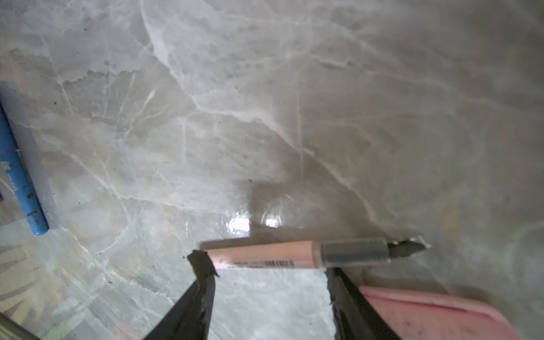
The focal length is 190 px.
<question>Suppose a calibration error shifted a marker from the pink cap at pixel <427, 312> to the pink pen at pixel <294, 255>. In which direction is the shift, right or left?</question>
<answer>Left</answer>
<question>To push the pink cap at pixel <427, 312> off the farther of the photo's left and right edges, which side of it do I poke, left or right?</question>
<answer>Right</answer>
